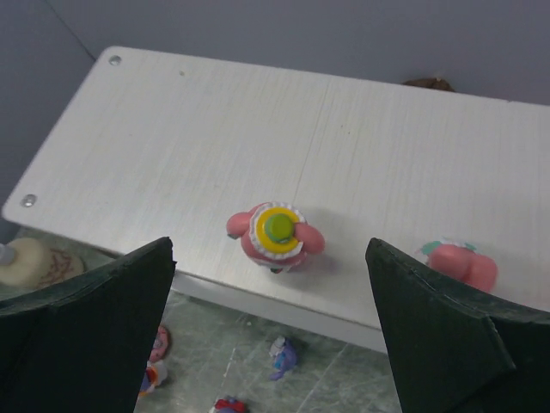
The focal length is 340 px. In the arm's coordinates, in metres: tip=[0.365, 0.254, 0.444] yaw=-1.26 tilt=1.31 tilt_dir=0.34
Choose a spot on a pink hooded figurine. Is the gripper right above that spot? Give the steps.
Pink hooded figurine: pixel (278, 238)
Spot straight below the gripper: (290, 286)
Offset right in the image ≈ -0.001 m
Offset up in the image ≈ 0.014 m
Image right, in the arm's axes = (cos(yaw), sin(yaw)) = (cos(-1.26), sin(-1.26)) = (0.306, -0.952)
Image up, in the arm's axes = (-sin(yaw), cos(yaw)) = (0.952, 0.306)
Move = offset right × image right + offset up × image up = -0.001 × (0.306, -0.952) + 0.014 × (0.952, 0.306) = (0.013, 0.005) m
Target = tip + move = (0.365, 0.254) + (0.013, 0.005) = (0.378, 0.259) m
Distance to move = √(0.013² + 0.005²) = 0.014 m
Lined up (within 0.02 m)? 0.014 < 0.02, so yes
